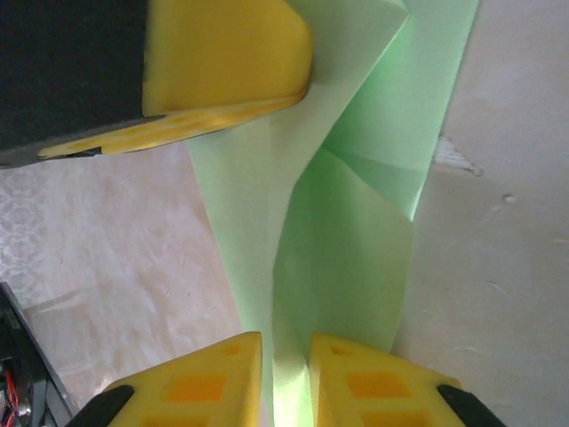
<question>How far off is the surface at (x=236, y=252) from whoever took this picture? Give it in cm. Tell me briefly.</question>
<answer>Close to 12 cm.</answer>
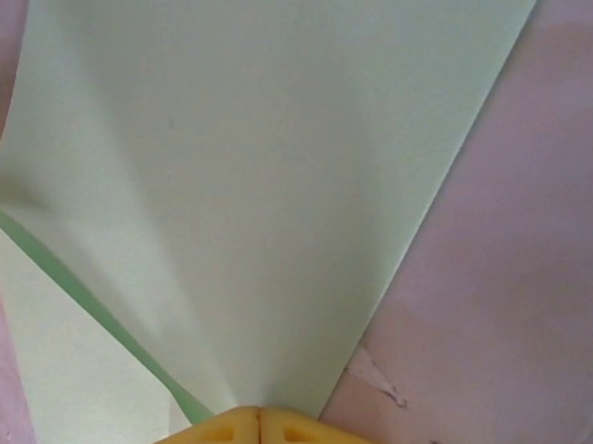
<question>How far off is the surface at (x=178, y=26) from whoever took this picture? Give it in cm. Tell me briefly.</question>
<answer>Close to 9 cm.</answer>
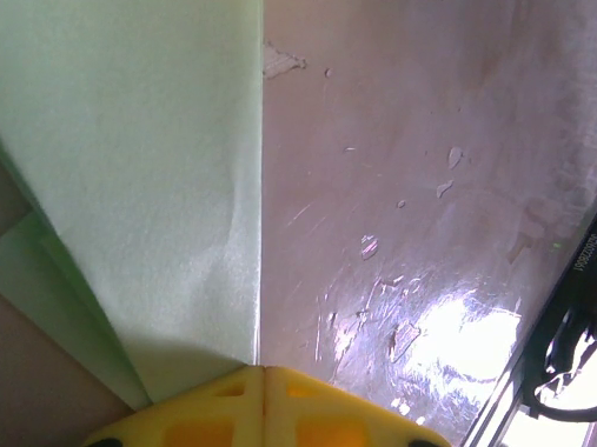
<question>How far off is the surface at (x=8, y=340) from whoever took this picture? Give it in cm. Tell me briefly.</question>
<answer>Close to 6 cm.</answer>
